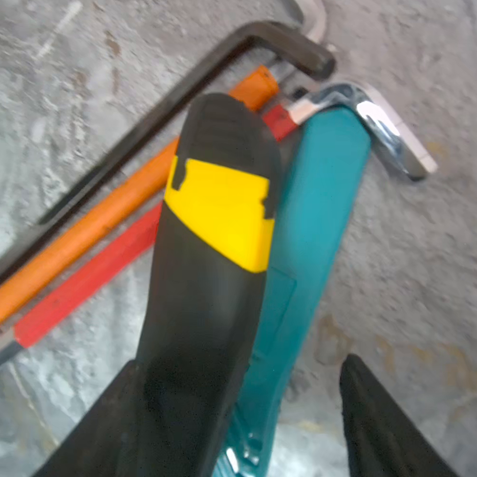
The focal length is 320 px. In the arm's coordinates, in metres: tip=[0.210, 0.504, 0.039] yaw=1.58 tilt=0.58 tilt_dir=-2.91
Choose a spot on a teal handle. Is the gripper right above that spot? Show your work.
Teal handle: pixel (327, 170)
Where the gripper would land: (242, 345)
Error right in the picture: about 0.031 m
Error up in the picture: about 0.060 m
Picture right, in the arm's axes = (cos(yaw), sin(yaw)) = (cos(1.58), sin(1.58)) = (-0.009, 1.000)
Picture up, in the arm's axes = (-sin(yaw), cos(yaw)) = (-1.000, -0.009)
Move = error right * picture right + error up * picture up = 0.031 * (-0.009, 1.000) + 0.060 * (-1.000, -0.009) = (-0.060, 0.030) m
New position = tip + move = (0.210, 0.504) + (-0.060, 0.030) = (0.150, 0.534) m
Length of the move = sqrt((-0.060)^2 + 0.030^2) = 0.067 m
Lined up (within 0.02 m)? 0.067 >= 0.02, so no
